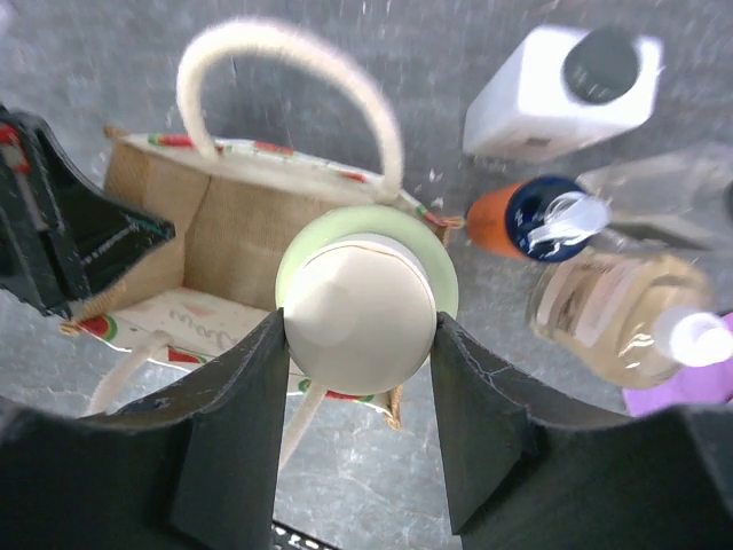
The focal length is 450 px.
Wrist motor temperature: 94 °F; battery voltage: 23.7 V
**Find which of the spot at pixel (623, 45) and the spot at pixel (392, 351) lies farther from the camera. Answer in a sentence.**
The spot at pixel (623, 45) is the farther one.

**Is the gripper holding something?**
Yes, it is.

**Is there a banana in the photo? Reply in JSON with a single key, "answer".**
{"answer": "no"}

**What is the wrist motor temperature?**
The wrist motor temperature is 94 °F.

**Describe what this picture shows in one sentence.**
A black gripper holds a round, pale-topped container above an open bag with white rope handles, with several bottles standing to the right on a grey surface.

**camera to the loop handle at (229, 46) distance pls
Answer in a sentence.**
It's roughly 0.167 meters from the lens.

